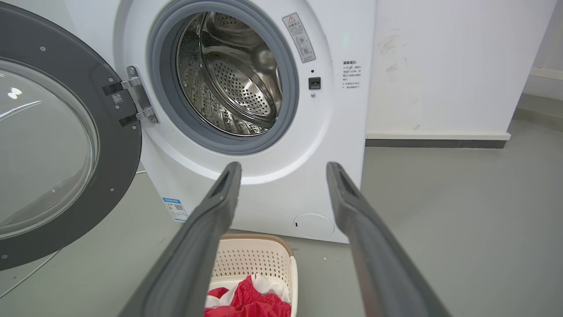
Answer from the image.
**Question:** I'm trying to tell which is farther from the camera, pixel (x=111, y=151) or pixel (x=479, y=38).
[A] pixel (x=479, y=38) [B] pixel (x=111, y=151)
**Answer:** A

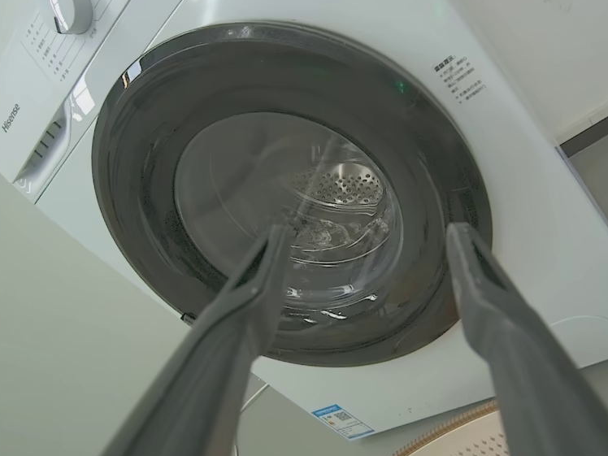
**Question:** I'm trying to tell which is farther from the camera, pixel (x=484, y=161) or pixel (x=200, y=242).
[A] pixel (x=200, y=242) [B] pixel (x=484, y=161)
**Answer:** A

